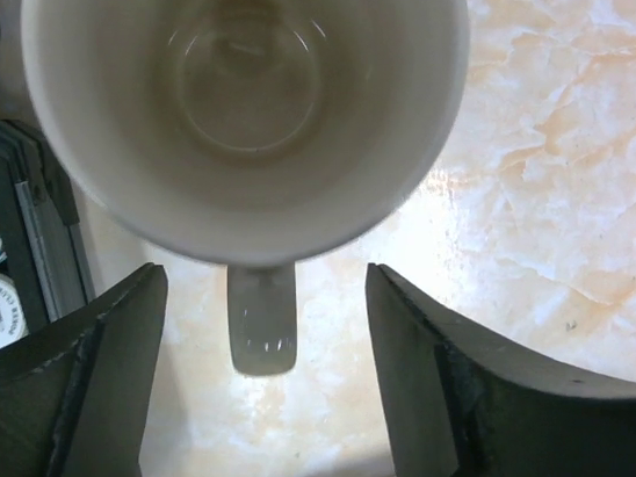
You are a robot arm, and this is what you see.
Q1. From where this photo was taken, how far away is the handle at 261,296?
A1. 0.124 meters.

